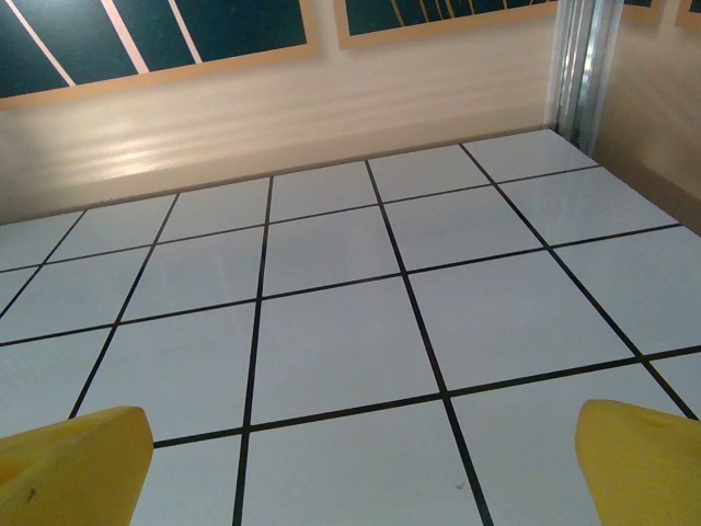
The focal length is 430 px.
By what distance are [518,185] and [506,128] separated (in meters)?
0.15

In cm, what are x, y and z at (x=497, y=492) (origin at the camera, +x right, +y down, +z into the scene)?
(6.0, 9.2, 17.5)

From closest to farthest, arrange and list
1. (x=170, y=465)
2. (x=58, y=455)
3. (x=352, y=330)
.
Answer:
(x=58, y=455) → (x=170, y=465) → (x=352, y=330)

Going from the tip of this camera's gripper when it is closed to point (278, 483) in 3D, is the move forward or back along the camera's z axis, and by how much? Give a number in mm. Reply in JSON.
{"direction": "forward", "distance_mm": 98}

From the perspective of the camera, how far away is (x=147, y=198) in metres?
0.48

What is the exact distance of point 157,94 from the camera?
0.43 metres

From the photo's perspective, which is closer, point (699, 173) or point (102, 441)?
point (102, 441)

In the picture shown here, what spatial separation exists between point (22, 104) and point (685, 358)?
572 mm

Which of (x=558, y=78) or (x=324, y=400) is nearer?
(x=324, y=400)

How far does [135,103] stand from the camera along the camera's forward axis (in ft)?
1.42

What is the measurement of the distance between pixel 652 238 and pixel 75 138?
52.7 centimetres

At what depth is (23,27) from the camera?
0.39 m

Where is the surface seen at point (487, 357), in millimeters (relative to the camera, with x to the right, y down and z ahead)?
(73, 48, 230)

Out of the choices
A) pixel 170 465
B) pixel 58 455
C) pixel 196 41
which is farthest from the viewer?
pixel 196 41

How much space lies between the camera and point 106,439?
3.15 inches

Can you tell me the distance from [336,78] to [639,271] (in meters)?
0.33

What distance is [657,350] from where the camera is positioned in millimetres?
219

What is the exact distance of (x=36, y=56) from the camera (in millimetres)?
404

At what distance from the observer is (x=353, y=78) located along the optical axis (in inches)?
17.46

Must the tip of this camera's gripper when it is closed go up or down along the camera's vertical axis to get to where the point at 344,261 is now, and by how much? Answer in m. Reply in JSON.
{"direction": "up", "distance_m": 0.039}

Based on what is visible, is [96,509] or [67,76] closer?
[96,509]

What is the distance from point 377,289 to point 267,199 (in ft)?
0.58

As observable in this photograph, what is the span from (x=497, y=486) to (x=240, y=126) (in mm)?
409

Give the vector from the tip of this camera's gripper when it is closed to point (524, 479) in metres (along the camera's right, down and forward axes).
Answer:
(0.070, 0.053, 0.085)

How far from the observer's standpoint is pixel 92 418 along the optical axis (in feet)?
0.28

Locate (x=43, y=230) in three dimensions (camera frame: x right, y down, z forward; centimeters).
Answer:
(-30.7, -3.7, 42.8)

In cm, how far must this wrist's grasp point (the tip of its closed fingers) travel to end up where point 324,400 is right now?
13.5
